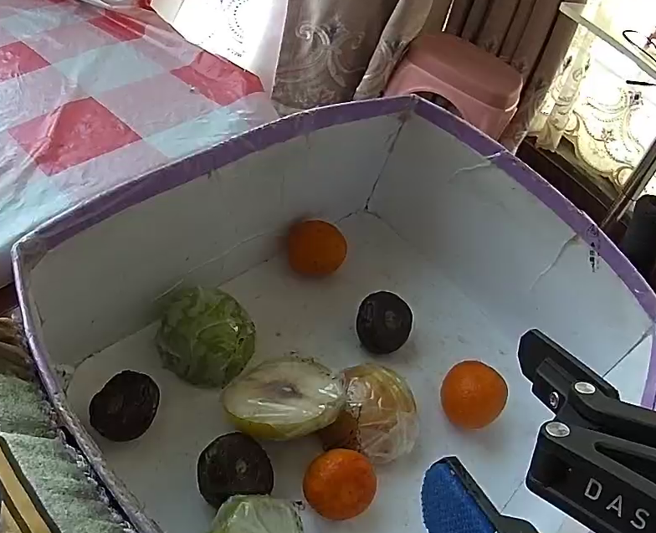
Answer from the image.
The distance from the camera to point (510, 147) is 1532 mm.
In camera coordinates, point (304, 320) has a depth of 344 mm.
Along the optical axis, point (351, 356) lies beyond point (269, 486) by 86 mm.
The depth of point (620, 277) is 317 mm.
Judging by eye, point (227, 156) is 267 mm from the camera.
